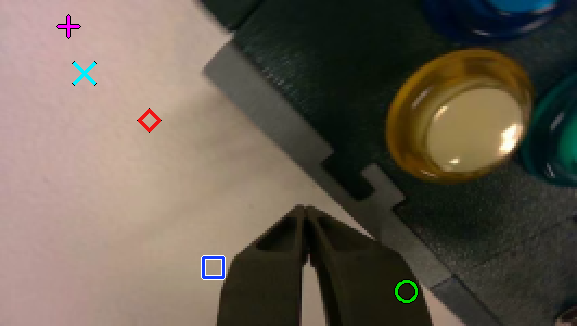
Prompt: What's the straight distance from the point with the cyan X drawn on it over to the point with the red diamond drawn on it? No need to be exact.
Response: around 36 millimeters

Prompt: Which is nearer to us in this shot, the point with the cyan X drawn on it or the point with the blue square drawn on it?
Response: the point with the cyan X drawn on it

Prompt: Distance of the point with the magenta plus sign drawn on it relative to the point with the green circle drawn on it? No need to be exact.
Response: around 173 millimeters

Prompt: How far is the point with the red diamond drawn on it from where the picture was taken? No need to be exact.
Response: around 156 millimeters

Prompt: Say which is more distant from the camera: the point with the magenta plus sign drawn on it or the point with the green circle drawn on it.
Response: the point with the magenta plus sign drawn on it

